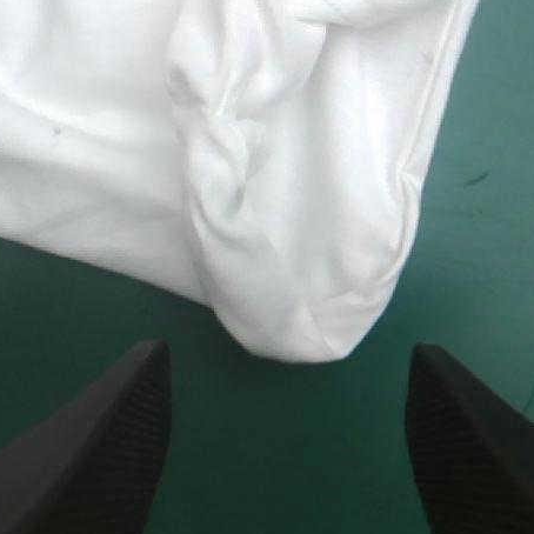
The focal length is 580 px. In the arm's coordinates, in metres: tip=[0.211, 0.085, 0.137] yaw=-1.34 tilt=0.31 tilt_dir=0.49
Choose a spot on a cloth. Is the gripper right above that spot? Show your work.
Cloth: at (218, 140)
Where the gripper would land: (299, 338)
Gap right in the picture ≈ -0.021 m
Gap up in the picture ≈ 0.053 m
Picture right, in the arm's axes = (cos(yaw), sin(yaw)) = (cos(-1.34), sin(-1.34)) = (0.229, -0.973)
Picture up, in the arm's axes = (-sin(yaw), cos(yaw)) = (0.973, 0.229)
Move = gap right × picture right + gap up × picture up = -0.021 × (0.229, -0.973) + 0.053 × (0.973, 0.229) = (0.047, 0.033) m
Goal = tip + move = (0.211, 0.085) + (0.047, 0.033) = (0.258, 0.118) m
Distance to move = √(0.047² + 0.033²) = 0.057 m
Lined up (within 0.02 m)? 0.057 ≥ 0.02, so no
